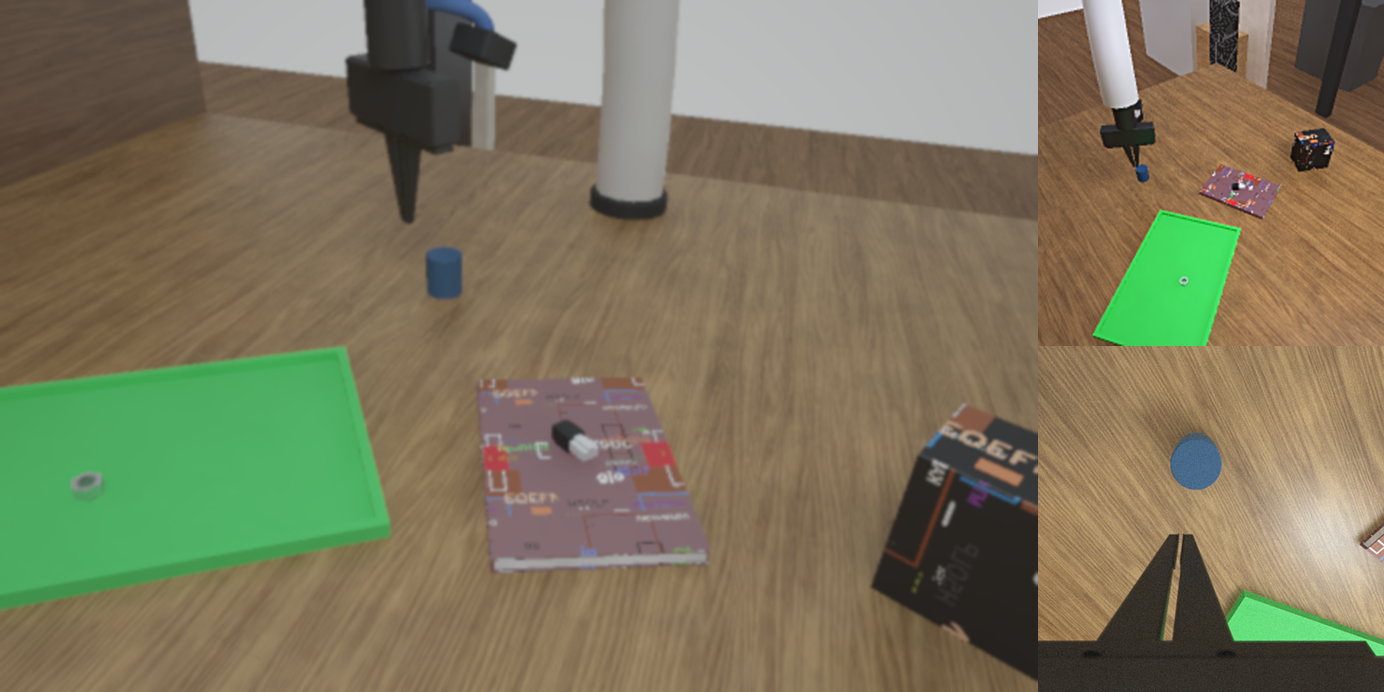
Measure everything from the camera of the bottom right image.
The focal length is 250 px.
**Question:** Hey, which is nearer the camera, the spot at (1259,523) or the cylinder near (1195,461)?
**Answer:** The cylinder near (1195,461)

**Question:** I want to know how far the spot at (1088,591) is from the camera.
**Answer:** 9.5 inches

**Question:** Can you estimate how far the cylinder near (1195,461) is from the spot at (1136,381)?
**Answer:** 2.9 inches

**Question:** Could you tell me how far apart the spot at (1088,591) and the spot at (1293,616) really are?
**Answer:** 8.0 inches

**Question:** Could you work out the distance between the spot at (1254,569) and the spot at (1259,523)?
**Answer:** 1.9 inches

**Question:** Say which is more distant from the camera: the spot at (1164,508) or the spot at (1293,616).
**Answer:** The spot at (1293,616)

